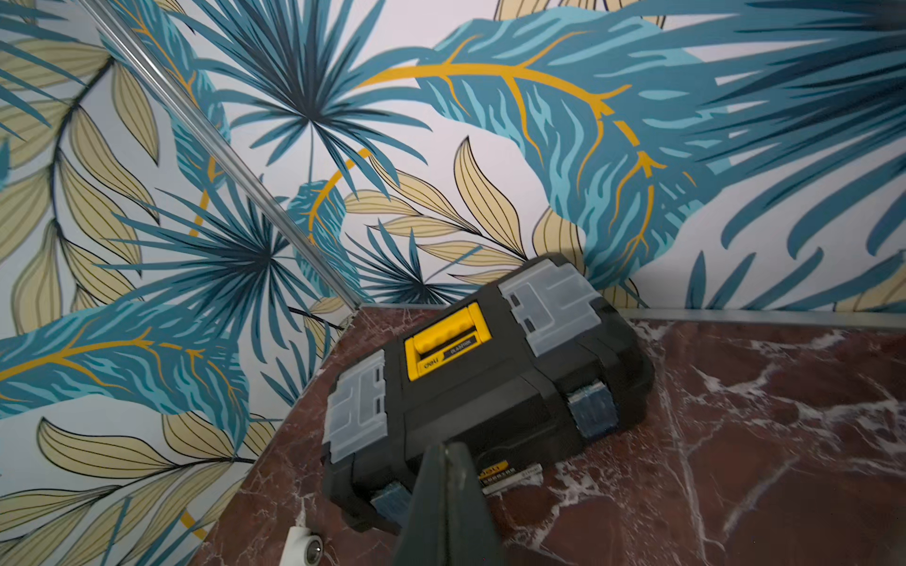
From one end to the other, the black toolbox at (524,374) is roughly 15.1 inches.
